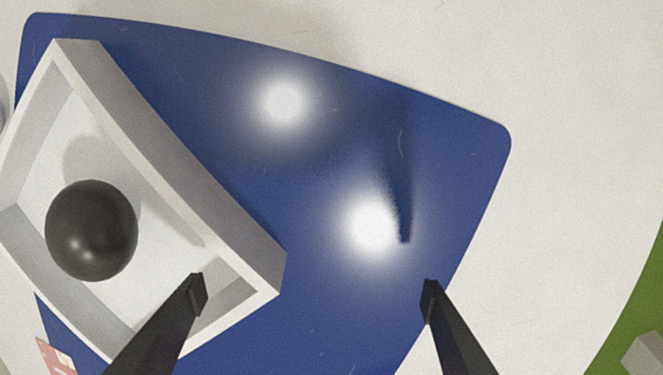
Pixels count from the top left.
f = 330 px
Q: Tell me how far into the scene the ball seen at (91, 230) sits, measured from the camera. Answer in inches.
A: about 5.0 inches
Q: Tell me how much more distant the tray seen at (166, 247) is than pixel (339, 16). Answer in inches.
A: about 1.4 inches
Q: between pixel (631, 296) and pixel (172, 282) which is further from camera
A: pixel (631, 296)
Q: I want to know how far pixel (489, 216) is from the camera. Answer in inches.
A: about 7.2 inches
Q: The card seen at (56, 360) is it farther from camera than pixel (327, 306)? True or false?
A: true
